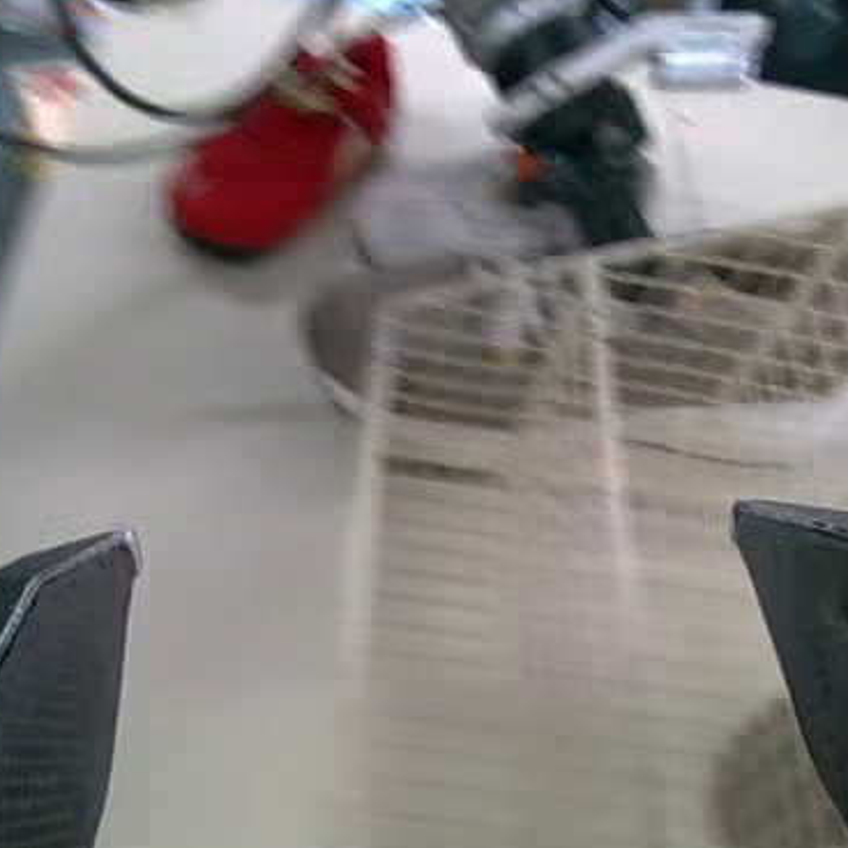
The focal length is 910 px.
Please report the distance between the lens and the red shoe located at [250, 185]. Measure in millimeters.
Depth: 451 mm.
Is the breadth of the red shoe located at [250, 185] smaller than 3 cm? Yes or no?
no
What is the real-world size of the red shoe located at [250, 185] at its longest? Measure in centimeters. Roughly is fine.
I'd put the red shoe located at [250, 185] at 14 cm.
